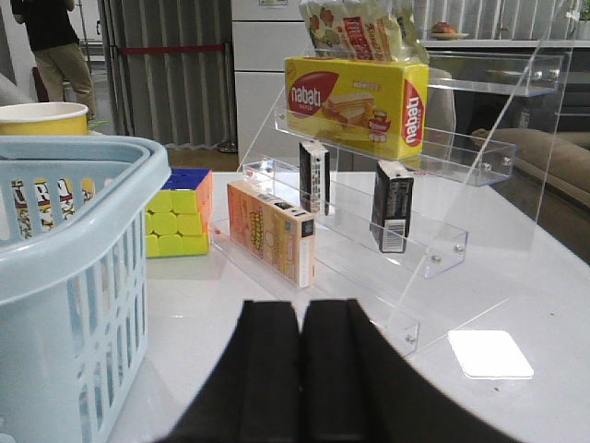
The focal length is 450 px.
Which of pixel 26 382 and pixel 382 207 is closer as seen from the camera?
pixel 26 382

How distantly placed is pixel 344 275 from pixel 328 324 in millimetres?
442

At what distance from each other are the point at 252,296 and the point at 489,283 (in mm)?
270

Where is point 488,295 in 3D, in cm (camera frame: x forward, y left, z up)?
(49.8, -21.3, -9.2)

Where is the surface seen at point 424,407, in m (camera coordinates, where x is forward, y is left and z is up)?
(0.072, -0.021, -0.031)

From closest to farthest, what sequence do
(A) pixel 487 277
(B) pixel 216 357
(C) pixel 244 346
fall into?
1. (C) pixel 244 346
2. (B) pixel 216 357
3. (A) pixel 487 277

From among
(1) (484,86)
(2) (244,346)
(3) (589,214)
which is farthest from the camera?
(3) (589,214)

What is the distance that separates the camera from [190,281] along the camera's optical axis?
52.4 cm

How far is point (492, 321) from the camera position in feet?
1.49

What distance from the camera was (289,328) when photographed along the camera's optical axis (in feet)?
0.33

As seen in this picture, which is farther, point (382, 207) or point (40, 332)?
point (382, 207)

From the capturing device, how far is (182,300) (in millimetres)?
490

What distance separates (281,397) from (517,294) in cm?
49.2

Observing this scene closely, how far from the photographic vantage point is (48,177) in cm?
37.4

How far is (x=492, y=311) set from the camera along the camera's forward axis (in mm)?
471

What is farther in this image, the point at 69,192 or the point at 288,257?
the point at 288,257

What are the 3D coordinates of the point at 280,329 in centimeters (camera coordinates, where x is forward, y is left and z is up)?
(10.0, 0.2, -2.6)

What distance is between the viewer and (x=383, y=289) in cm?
51.0

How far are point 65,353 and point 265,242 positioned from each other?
12.25 inches

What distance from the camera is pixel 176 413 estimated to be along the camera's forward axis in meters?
0.35

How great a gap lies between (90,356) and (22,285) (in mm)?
96

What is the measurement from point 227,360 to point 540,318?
461mm

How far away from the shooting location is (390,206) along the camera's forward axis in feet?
1.32
